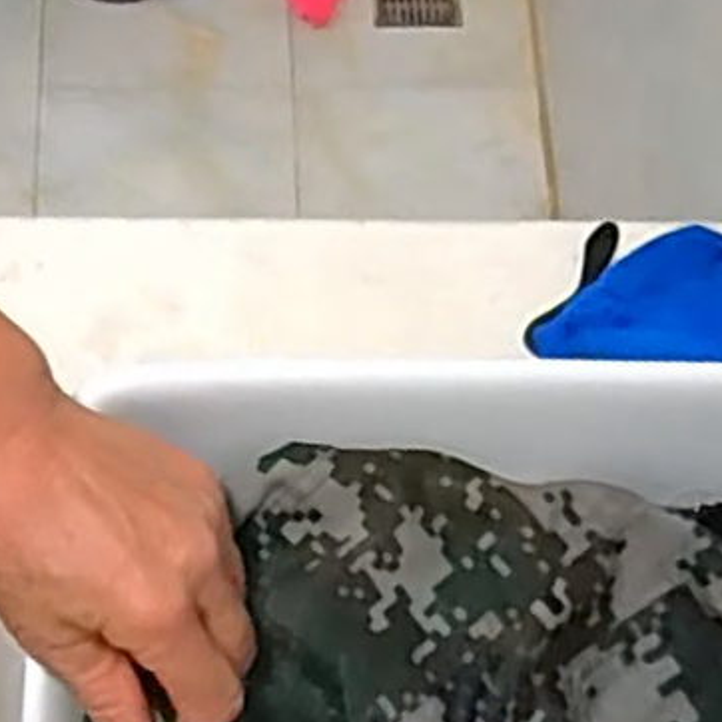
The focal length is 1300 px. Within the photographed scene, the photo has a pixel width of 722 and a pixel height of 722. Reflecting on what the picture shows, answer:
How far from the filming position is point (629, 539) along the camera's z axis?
20.22 inches

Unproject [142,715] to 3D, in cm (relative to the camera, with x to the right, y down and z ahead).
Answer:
(-7.4, 11.9, 45.0)

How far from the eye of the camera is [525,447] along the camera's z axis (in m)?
0.52

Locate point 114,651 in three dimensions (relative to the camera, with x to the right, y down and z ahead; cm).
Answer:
(-8.3, 9.7, 44.1)

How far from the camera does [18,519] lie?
419mm

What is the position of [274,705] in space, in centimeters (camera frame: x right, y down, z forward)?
(-3.2, 12.5, 48.8)

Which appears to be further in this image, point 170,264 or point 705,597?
point 170,264

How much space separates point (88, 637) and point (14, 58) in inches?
47.62

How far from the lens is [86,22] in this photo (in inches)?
60.25

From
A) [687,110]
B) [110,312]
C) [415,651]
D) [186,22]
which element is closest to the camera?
[415,651]

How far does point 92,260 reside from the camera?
0.64 m

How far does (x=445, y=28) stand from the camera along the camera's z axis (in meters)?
1.58

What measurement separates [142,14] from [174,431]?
1.16 m

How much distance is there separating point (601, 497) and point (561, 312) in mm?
152

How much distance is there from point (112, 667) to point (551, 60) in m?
1.28

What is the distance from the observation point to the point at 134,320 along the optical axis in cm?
62.9

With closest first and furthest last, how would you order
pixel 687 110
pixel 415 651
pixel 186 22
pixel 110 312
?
pixel 415 651 < pixel 110 312 < pixel 687 110 < pixel 186 22

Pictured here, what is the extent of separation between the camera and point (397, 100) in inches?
61.90

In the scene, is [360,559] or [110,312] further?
[110,312]

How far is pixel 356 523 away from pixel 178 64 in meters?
1.13

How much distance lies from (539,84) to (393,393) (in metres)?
1.16

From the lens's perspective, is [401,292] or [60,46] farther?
[60,46]

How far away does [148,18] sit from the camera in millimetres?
1537
